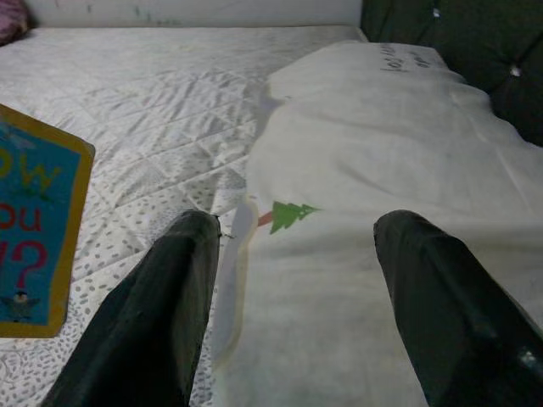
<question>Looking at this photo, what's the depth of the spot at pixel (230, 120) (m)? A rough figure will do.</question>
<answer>roughly 0.70 m</answer>
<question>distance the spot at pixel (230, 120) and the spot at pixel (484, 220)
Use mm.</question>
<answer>roughly 559 mm</answer>
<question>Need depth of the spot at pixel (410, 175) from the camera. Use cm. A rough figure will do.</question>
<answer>roughly 26 cm</answer>
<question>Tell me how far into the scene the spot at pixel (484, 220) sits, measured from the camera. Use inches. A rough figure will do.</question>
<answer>roughly 9 in</answer>
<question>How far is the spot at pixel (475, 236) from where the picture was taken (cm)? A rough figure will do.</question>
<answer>roughly 21 cm</answer>
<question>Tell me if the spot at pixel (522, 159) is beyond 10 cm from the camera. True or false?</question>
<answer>true</answer>
